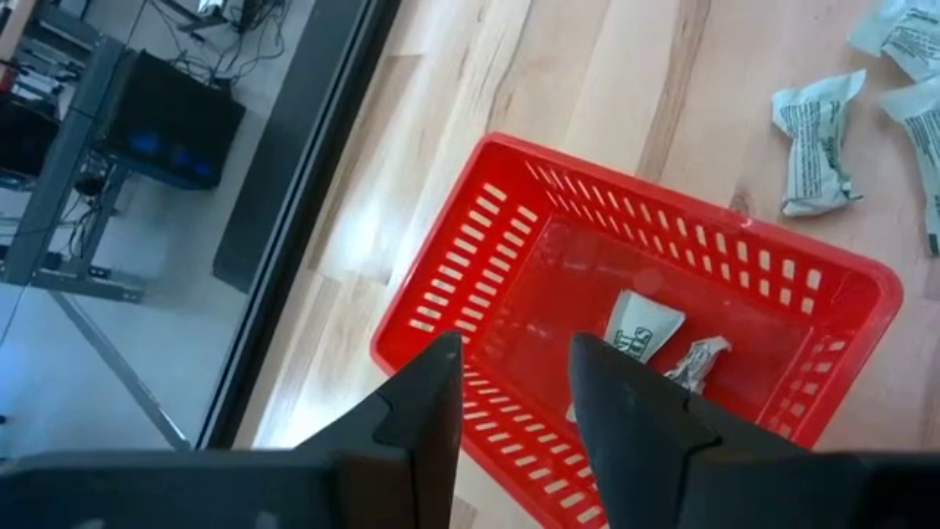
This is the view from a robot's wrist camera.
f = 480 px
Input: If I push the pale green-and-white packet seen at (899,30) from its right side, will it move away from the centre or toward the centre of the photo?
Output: Toward the centre.
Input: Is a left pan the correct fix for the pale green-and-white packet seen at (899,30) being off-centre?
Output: No.
